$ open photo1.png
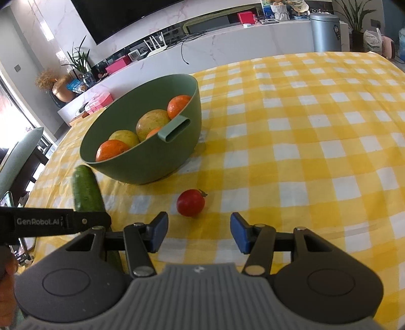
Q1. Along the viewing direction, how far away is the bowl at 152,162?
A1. 20.6 cm

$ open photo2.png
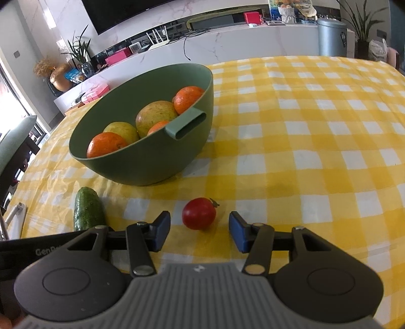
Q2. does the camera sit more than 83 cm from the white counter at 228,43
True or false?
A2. true

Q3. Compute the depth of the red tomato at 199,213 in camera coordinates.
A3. 15.7 cm

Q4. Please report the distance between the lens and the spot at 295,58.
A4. 35.3 cm

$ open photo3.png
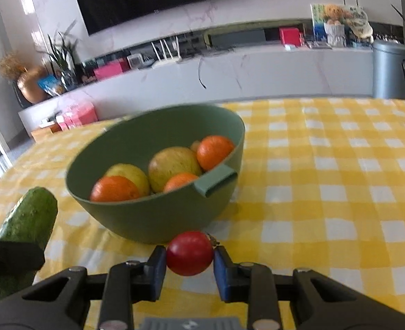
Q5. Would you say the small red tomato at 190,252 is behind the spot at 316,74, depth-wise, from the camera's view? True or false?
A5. false

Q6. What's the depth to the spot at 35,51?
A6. 195.8 cm

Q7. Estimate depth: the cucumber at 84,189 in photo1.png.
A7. 18.7 cm

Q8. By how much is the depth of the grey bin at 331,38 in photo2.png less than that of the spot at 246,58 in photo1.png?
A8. 52.3 cm

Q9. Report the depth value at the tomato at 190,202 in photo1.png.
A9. 19.2 cm

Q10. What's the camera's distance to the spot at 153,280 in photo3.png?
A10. 9.0 cm

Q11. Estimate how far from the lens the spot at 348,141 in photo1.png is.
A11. 18.3 cm

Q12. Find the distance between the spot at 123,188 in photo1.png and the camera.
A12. 27.1 cm

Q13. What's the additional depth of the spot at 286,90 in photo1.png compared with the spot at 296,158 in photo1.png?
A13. 8.8 cm

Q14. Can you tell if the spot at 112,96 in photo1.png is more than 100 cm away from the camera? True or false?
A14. true

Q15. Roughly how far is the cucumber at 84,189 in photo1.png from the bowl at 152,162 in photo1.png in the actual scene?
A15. 8.5 cm

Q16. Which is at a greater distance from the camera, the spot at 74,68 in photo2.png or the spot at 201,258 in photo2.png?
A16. the spot at 74,68 in photo2.png

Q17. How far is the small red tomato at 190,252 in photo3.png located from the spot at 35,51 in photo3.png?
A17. 268.5 cm

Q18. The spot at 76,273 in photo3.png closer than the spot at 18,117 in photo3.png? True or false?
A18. true

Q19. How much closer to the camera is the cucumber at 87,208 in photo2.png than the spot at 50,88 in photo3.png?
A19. 176.1 cm

